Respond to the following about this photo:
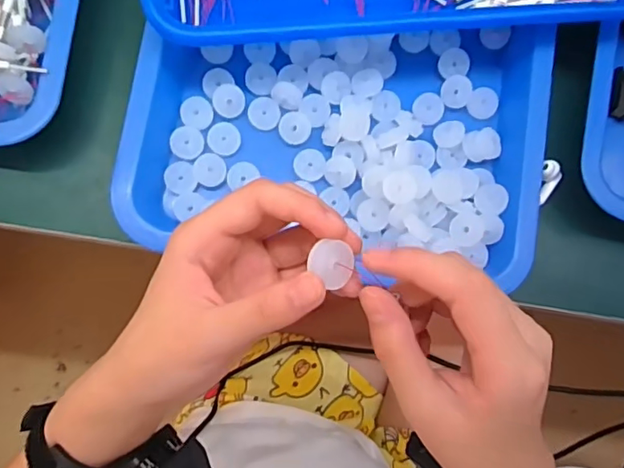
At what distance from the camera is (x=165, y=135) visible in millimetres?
356

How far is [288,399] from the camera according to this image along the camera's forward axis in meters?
0.513

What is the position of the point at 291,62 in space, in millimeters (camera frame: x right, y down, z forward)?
(-13, -115, 368)

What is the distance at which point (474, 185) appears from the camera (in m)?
0.352

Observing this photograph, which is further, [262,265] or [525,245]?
[525,245]

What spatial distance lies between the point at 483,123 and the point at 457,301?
218mm

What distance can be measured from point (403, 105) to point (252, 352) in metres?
0.339

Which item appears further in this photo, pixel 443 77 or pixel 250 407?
pixel 250 407

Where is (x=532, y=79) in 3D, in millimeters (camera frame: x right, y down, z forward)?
(146, -101, 352)

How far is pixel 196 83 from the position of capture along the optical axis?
1.211 feet

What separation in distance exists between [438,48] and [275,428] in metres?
0.352

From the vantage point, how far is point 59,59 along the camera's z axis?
1.110 ft

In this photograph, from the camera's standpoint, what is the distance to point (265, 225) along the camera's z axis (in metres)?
0.255

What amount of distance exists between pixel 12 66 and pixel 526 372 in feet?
1.100

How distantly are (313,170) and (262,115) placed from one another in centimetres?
5.1

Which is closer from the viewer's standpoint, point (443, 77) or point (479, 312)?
point (479, 312)

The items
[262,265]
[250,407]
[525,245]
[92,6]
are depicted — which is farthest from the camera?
[250,407]

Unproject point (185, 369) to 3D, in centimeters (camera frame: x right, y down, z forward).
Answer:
(-5.3, 5.8, 22.5)

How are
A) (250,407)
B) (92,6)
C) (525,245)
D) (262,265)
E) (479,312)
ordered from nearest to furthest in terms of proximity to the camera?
(479,312)
(262,265)
(525,245)
(92,6)
(250,407)

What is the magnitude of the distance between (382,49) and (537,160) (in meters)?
0.129

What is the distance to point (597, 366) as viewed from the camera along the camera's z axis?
4.075 ft

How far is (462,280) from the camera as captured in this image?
19.3 cm

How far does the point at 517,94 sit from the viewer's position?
1.192 ft
